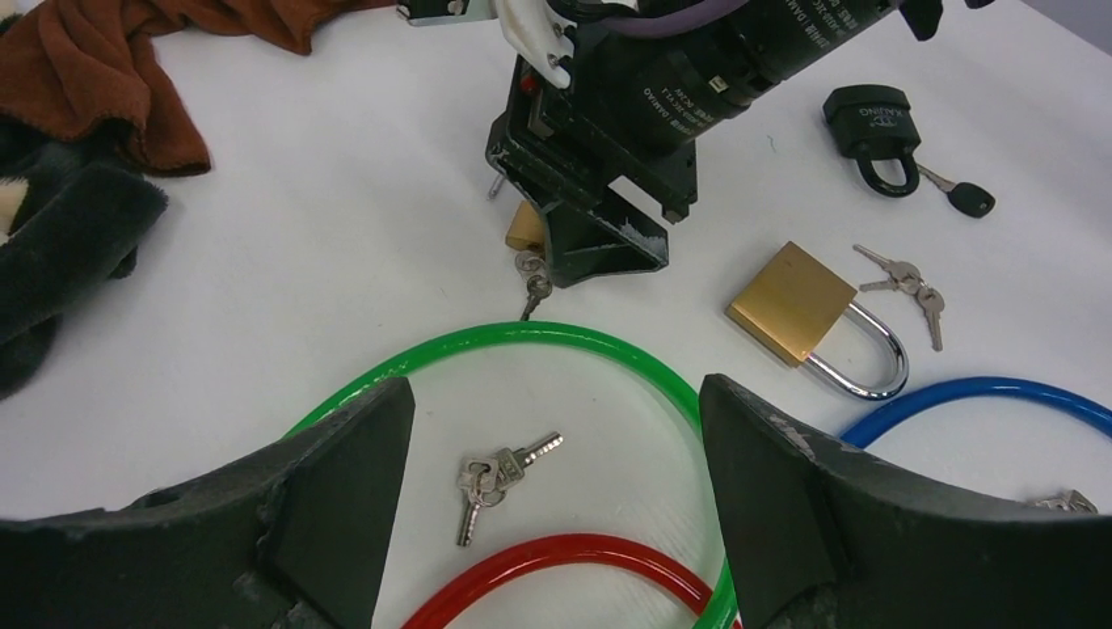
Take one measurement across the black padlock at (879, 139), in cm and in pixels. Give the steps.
Real span: about 5.4 cm
Edges: (840, 151), (915, 129)
Apparent span = sqrt((915 - 840)^2 + (151 - 129)^2) = 78 px
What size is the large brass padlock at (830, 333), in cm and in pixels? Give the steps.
Real span: about 9.9 cm
Edges: (758, 275), (900, 391)
Apparent span = sqrt((900 - 758)^2 + (391 - 275)^2) = 183 px
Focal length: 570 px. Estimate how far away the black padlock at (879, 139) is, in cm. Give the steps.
Depth = focal length * real span / apparent span = 570 * 5.4 / 78 = 39.5 cm
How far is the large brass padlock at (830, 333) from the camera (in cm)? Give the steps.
Depth = focal length * real span / apparent span = 570 * 9.9 / 183 = 30.8 cm
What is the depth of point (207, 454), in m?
0.26
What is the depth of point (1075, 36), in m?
0.52
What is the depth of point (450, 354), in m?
0.29
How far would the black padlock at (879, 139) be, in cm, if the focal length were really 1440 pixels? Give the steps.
Depth = focal length * real span / apparent span = 1440 * 5.4 / 78 = 99.7 cm
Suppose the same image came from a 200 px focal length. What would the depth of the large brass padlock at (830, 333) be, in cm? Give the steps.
Depth = focal length * real span / apparent span = 200 * 9.9 / 183 = 10.8 cm
